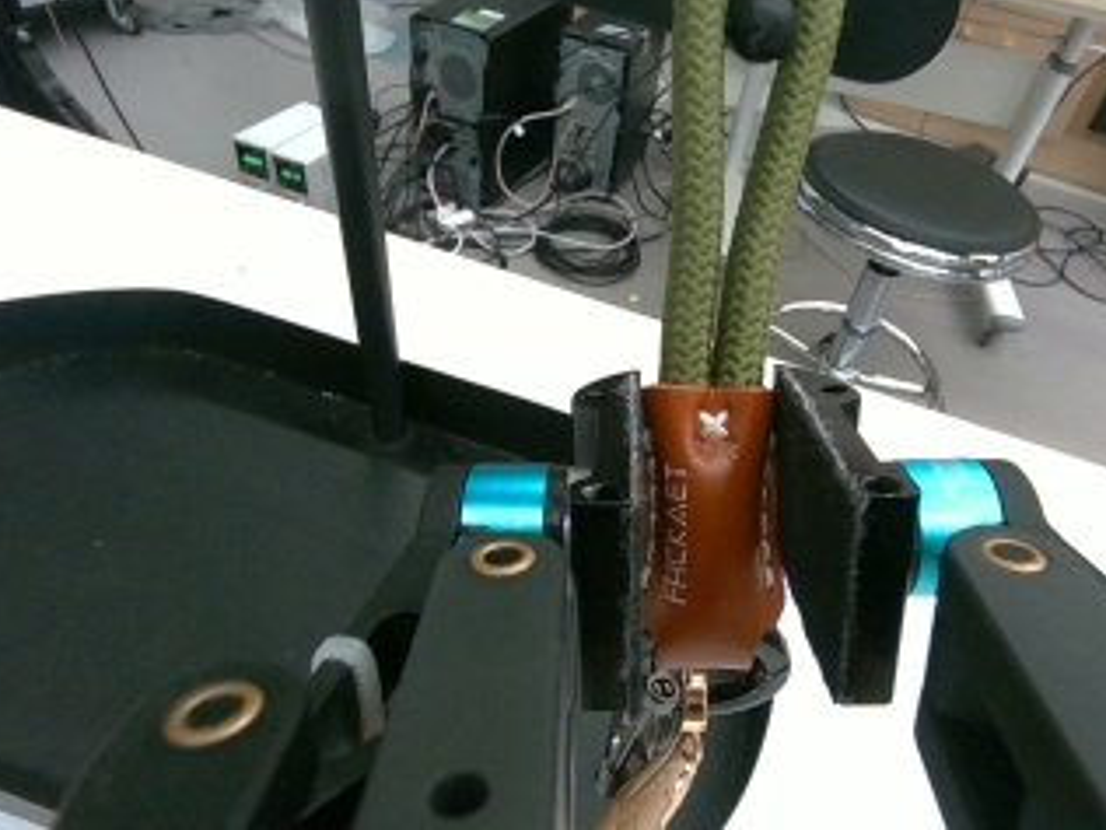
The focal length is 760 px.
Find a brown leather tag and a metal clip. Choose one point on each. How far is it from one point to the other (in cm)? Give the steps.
Brown leather tag: at (705, 534), depth ≈ 8.7 cm
Metal clip: at (652, 768), depth ≈ 9.4 cm
Gap across the image ≈ 3.1 cm
Depth gap = 9.4 − 8.7 = 0.7 cm
Distance = √(gap across the image² + depth gap²) = √(3.1² + 0.7²) = 3.2 cm
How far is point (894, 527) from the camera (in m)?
0.07
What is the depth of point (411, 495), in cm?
26.2
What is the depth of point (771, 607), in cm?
8.9
